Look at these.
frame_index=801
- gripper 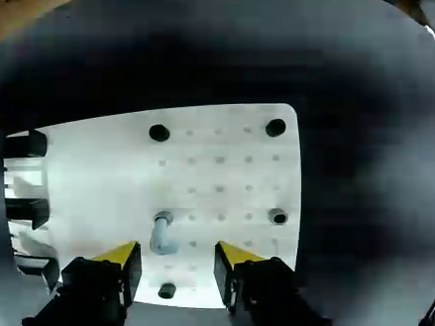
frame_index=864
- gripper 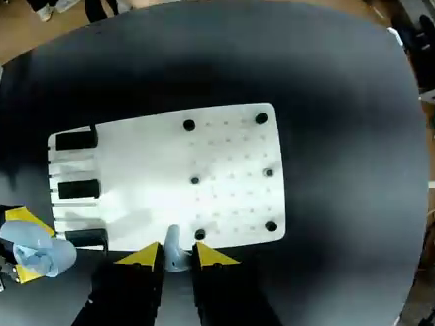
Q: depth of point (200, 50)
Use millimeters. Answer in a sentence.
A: Looking through the camera, point (200, 50) is about 240 mm away.
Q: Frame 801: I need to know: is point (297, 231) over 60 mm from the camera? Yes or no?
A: yes
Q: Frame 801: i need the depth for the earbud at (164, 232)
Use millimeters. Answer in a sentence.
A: Along the camera's viewing axis, the earbud at (164, 232) is 127 mm out.
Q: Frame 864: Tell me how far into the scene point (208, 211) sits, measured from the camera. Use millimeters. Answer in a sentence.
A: The depth of point (208, 211) is 225 mm.
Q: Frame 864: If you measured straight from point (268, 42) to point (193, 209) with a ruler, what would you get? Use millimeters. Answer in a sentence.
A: Point (193, 209) lies at a distance from point (268, 42) of about 235 mm.
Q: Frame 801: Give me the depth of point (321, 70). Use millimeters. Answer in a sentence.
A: Point (321, 70) is at a depth of 155 mm.
